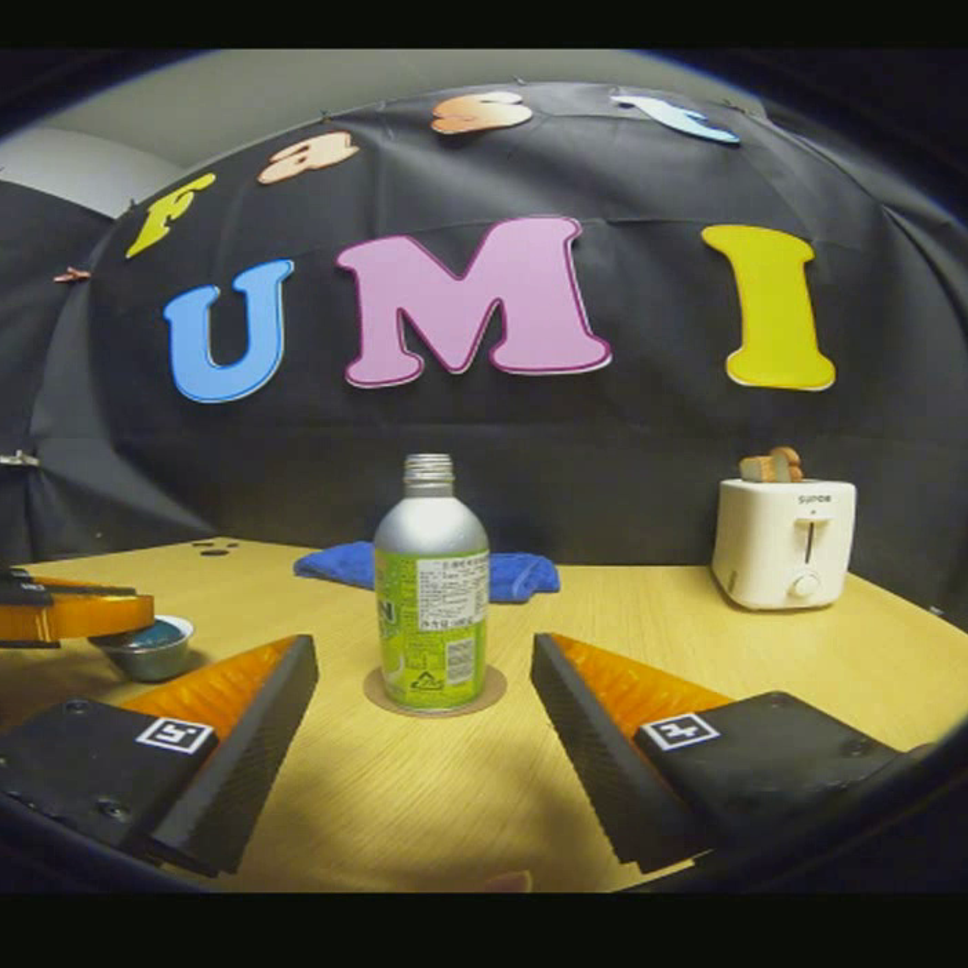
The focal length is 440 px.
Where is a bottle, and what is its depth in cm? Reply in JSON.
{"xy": [435, 566], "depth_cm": 22.7}
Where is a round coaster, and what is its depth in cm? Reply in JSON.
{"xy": [495, 676], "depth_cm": 28.8}
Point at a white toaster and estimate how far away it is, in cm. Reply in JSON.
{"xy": [783, 531], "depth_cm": 30.0}
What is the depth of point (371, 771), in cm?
18.6
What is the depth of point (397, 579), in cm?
23.3
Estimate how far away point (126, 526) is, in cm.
77.1
